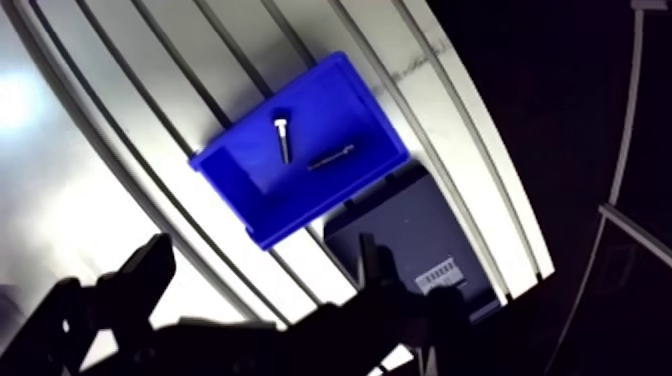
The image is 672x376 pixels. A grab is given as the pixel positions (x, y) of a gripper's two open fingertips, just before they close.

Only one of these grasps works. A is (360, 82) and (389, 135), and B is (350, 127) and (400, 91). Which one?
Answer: B

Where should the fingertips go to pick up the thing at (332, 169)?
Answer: [[248, 89], [275, 124]]

